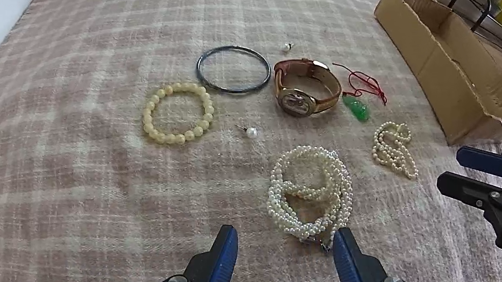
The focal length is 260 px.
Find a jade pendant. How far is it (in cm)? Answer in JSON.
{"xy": [360, 110], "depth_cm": 23.5}
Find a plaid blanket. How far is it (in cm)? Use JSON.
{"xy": [61, 204], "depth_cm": 13.9}
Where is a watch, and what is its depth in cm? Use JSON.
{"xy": [298, 95], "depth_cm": 20.3}
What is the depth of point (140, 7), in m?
0.249
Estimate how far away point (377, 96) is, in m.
0.254
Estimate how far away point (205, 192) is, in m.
0.173
